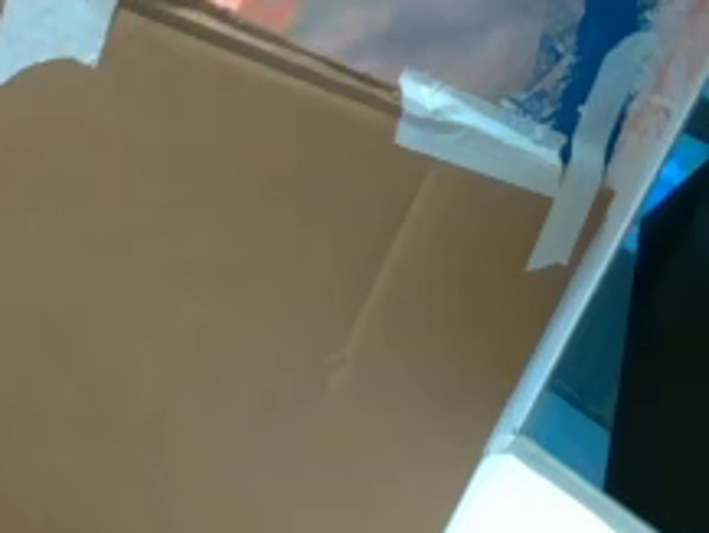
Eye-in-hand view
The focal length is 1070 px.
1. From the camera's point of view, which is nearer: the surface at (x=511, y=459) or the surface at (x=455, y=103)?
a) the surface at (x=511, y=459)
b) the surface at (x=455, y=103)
b) the surface at (x=455, y=103)
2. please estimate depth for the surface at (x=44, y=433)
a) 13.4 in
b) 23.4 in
b) 23.4 in
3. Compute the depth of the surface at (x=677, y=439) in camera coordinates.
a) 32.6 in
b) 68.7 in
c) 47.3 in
a) 32.6 in
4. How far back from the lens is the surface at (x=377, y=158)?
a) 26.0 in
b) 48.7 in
a) 26.0 in
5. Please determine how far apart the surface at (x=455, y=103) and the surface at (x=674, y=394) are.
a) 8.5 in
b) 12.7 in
b) 12.7 in
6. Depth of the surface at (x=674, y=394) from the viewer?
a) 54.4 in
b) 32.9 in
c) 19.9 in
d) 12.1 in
b) 32.9 in
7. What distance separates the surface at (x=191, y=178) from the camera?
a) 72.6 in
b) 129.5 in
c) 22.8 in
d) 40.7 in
c) 22.8 in
